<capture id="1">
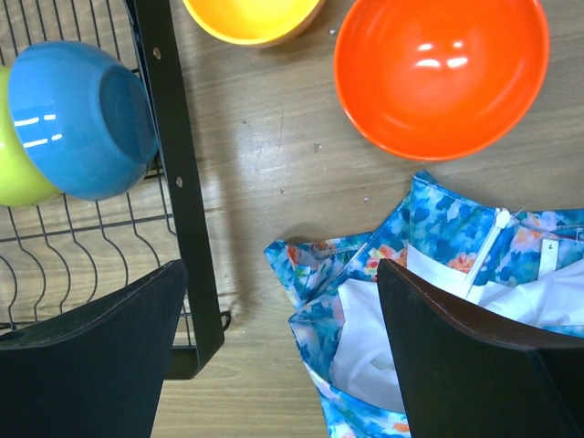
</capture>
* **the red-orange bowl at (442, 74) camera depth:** 24 cm
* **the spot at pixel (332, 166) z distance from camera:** 30 cm
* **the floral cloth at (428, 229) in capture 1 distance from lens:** 25 cm
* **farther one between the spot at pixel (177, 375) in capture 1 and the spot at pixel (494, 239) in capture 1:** the spot at pixel (177, 375) in capture 1
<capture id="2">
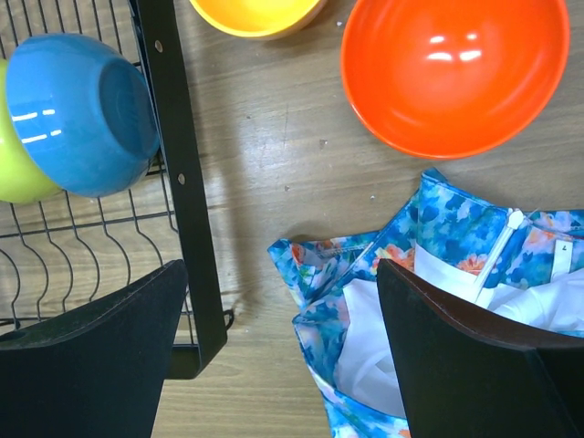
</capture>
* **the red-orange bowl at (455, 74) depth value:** 23 cm
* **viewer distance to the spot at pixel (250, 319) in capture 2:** 33 cm
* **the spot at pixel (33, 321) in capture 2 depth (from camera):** 39 cm
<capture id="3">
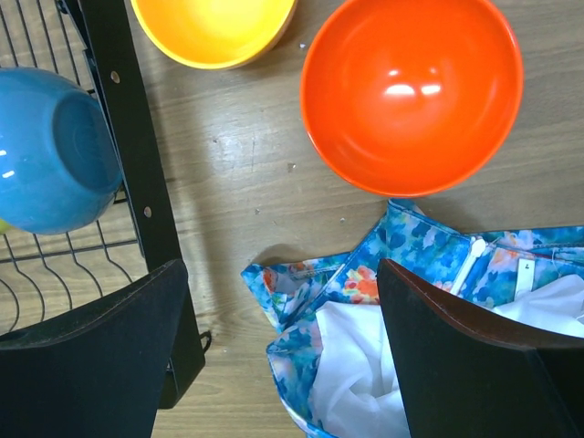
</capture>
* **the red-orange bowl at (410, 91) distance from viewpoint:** 22 cm
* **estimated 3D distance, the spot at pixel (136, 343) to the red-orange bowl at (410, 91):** 21 cm
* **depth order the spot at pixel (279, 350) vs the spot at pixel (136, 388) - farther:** the spot at pixel (279, 350)
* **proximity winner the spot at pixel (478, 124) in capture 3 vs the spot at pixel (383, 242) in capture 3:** the spot at pixel (478, 124) in capture 3
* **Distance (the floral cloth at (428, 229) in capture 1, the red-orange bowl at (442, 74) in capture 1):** 10 cm
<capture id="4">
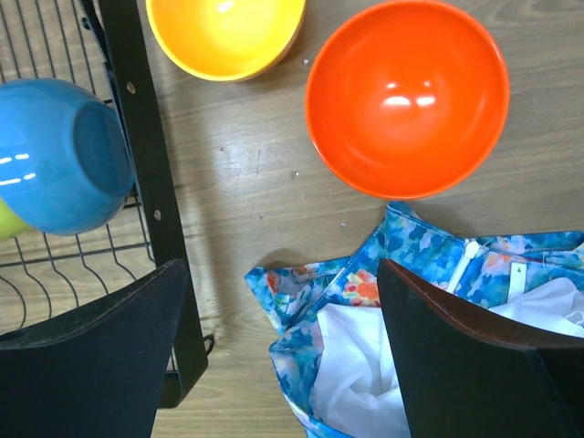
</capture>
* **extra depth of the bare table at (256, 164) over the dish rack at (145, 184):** 5 cm
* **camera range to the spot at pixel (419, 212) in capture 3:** 25 cm
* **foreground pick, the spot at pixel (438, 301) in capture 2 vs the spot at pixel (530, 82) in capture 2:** the spot at pixel (438, 301) in capture 2
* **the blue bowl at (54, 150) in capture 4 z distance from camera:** 22 cm
